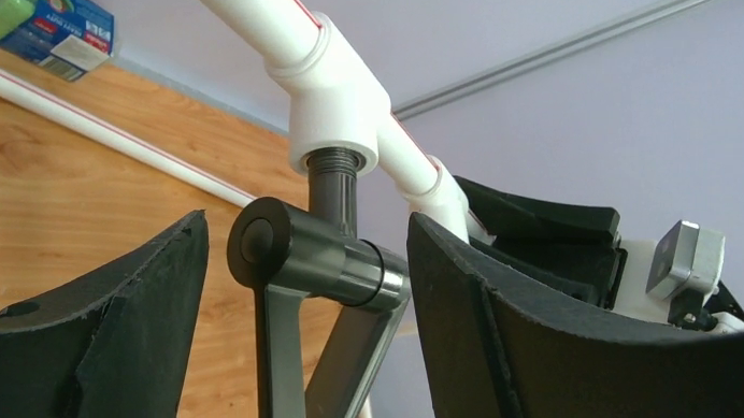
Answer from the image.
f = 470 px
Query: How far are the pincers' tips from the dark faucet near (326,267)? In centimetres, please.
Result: About 1.8 centimetres straight-line.
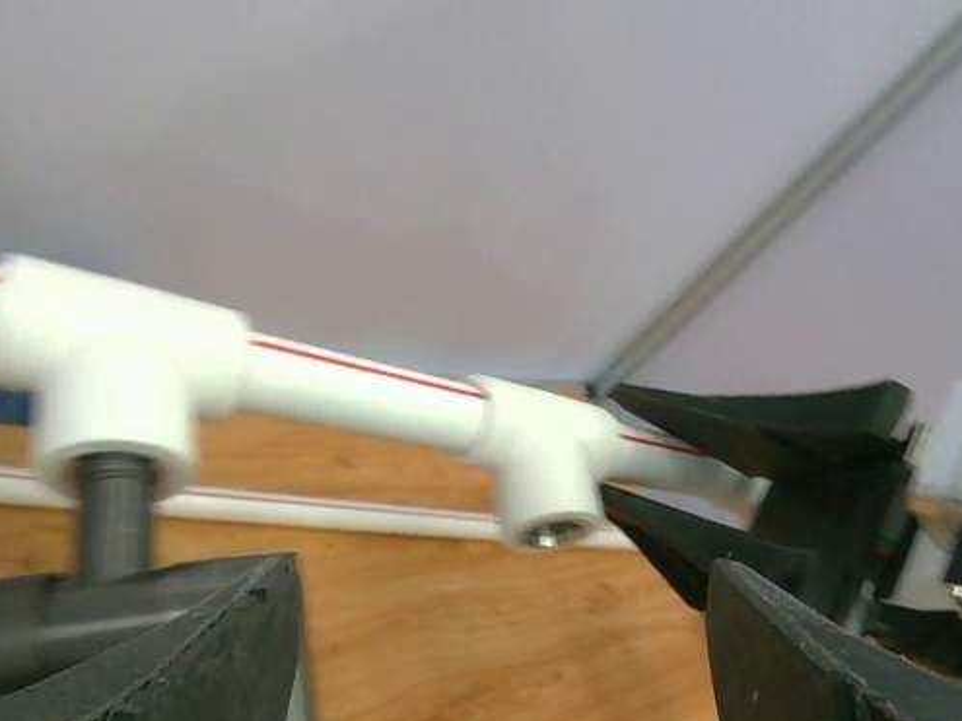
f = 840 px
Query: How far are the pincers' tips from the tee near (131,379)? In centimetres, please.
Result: About 11.9 centimetres straight-line.
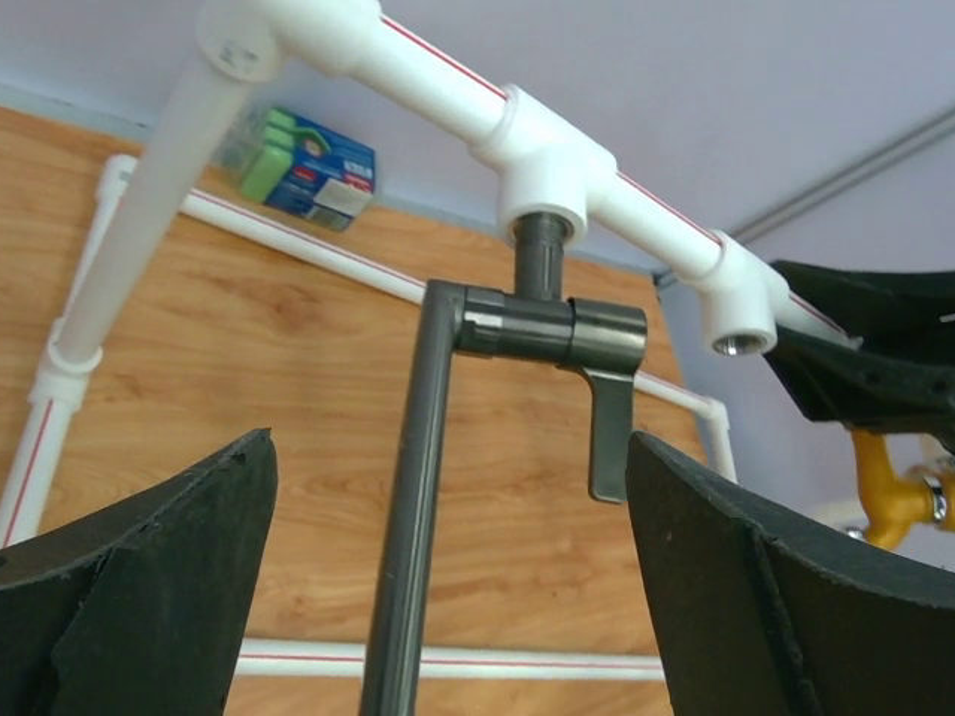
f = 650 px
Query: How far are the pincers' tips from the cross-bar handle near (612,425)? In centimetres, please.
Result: About 11.2 centimetres straight-line.
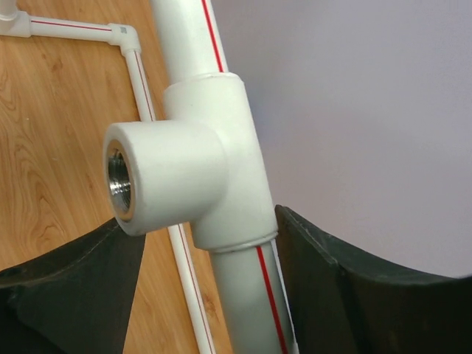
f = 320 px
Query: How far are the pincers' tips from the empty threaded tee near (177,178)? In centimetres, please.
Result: About 5.3 centimetres straight-line.
